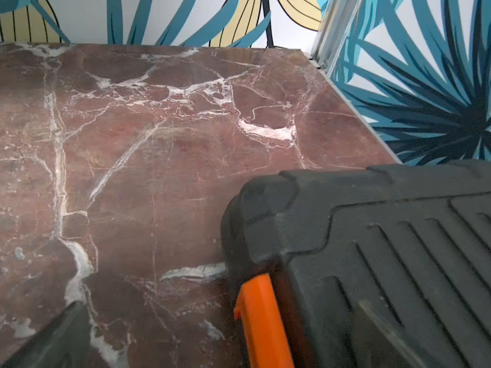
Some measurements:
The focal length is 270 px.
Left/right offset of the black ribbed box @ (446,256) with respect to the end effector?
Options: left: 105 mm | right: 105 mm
right: 105 mm

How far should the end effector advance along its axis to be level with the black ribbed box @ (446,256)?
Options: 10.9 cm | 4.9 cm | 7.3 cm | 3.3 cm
3.3 cm

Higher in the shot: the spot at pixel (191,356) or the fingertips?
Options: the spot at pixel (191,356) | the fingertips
the fingertips

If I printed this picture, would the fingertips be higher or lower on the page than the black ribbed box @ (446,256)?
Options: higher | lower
lower

